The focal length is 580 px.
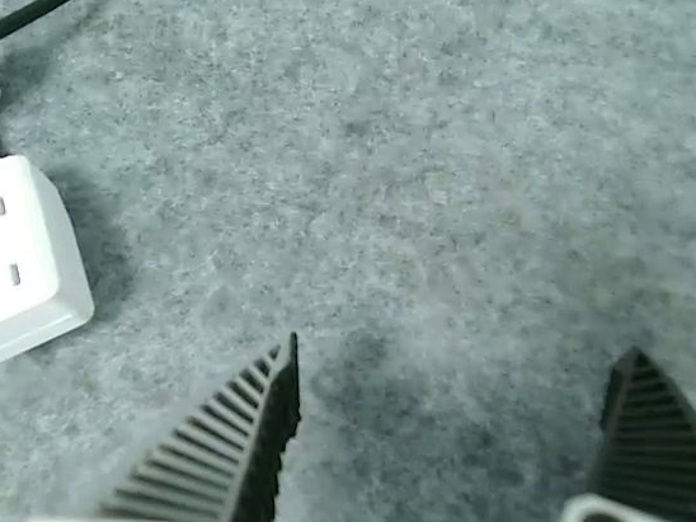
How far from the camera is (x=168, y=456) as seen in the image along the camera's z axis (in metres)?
0.090

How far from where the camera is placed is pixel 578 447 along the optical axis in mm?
146

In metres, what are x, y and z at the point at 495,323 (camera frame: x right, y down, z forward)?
(0.038, 0.016, 0.150)

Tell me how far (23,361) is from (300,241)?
7.8 cm

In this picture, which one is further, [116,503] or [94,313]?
[94,313]

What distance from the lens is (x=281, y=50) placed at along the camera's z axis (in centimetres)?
16.5

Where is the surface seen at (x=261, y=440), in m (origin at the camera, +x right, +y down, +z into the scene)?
(-0.014, 0.030, 0.097)

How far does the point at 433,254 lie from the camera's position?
0.153 meters

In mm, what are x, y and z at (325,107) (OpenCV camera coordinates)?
(-6, -43, 161)

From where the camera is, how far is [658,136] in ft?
0.513

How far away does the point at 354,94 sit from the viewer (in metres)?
0.161

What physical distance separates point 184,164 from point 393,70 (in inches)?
2.53

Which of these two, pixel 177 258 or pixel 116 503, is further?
pixel 177 258

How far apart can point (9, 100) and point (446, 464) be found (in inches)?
6.16

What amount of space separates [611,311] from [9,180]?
15.4 cm

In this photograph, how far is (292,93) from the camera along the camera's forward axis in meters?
0.162

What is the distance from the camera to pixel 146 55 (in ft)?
0.547

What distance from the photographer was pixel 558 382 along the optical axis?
0.148 m

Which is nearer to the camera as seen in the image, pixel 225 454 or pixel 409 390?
pixel 225 454

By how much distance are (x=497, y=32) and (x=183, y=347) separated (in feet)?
0.402
